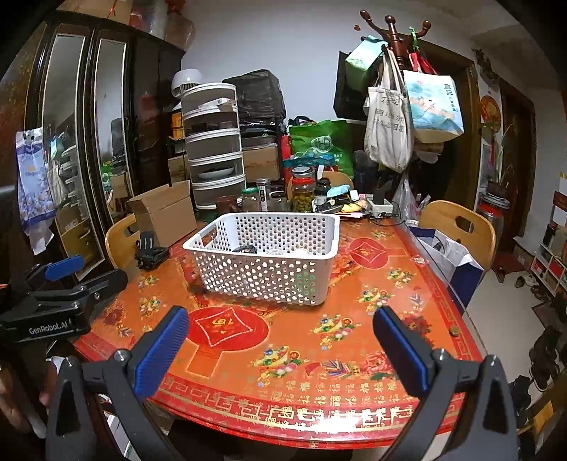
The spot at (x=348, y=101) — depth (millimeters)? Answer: Looks like 910 mm.
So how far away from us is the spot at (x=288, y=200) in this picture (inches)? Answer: Roughly 37.5 in from the viewpoint.
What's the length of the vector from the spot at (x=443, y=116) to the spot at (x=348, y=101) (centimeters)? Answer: Straight line: 49.1 cm.
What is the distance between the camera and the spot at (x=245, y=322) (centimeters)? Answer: Its depth is about 38.6 cm.
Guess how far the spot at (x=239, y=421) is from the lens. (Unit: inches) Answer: Estimated at 8.4 in.
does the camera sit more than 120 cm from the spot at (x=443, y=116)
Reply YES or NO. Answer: NO
